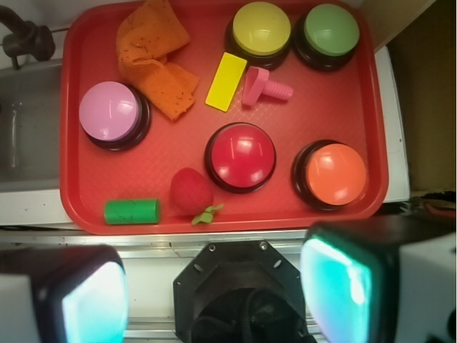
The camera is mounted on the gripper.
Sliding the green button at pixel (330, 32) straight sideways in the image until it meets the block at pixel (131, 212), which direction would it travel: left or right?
left
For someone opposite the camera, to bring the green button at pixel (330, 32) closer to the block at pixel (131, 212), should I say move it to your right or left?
right
